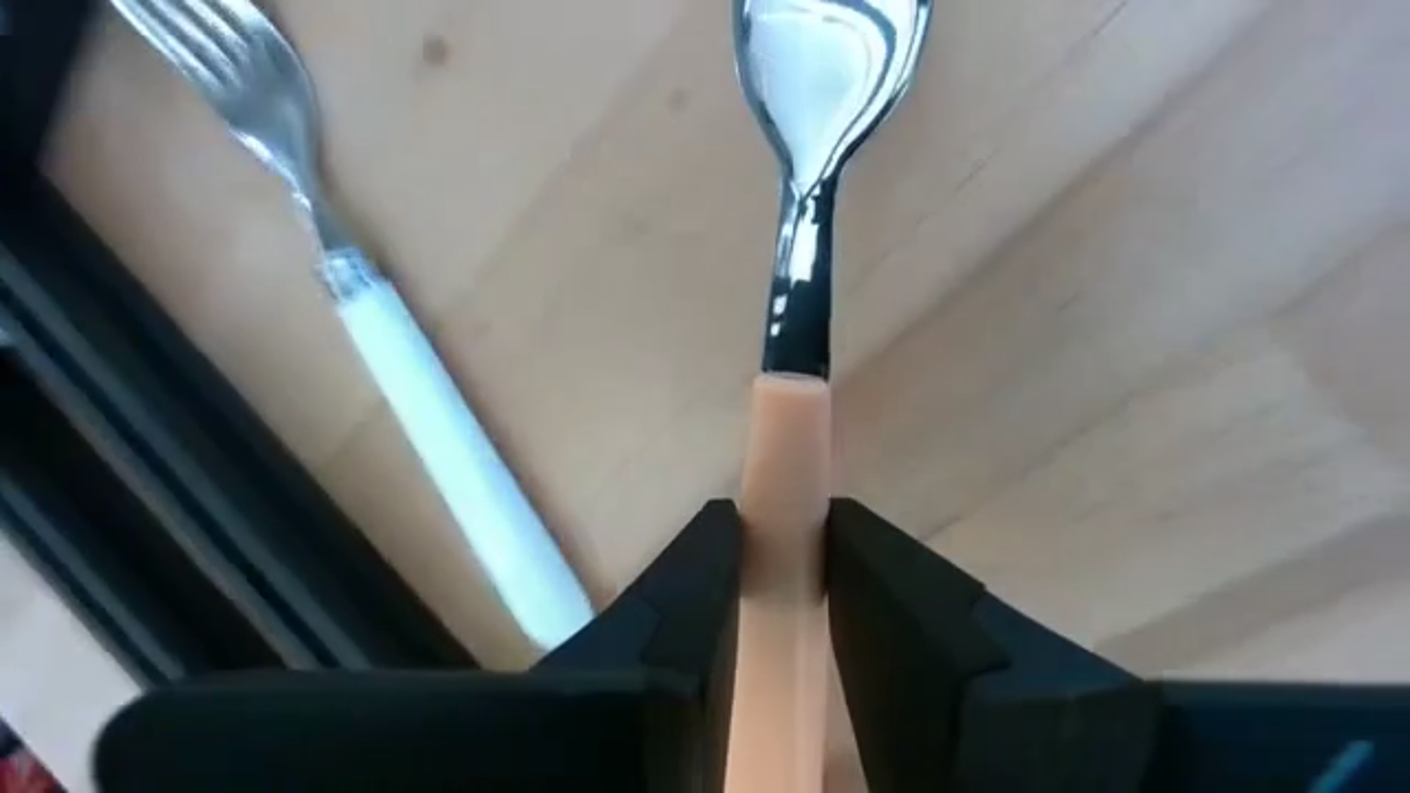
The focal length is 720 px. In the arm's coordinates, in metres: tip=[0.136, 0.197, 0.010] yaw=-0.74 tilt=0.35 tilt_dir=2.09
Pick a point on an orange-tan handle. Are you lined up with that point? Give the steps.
Orange-tan handle: at (785, 476)
Spot straight below the gripper: (777, 528)
Offset right in the image ≈ 0.003 m
Offset up in the image ≈ 0.012 m
Image right, in the arm's axes = (cos(yaw), sin(yaw)) = (cos(-0.74), sin(-0.74)) = (0.738, -0.674)
Image up, in the arm's axes = (-sin(yaw), cos(yaw)) = (0.674, 0.738)
Move = offset right × image right + offset up × image up = 0.003 × (0.738, -0.674) + 0.012 × (0.674, 0.738) = (0.010, 0.007) m
New position = tip + move = (0.136, 0.197) + (0.010, 0.007) = (0.146, 0.204) m
Distance to move = √(0.010² + 0.007²) = 0.012 m
Lined up (within 0.02 m)? 0.012 < 0.02, so yes
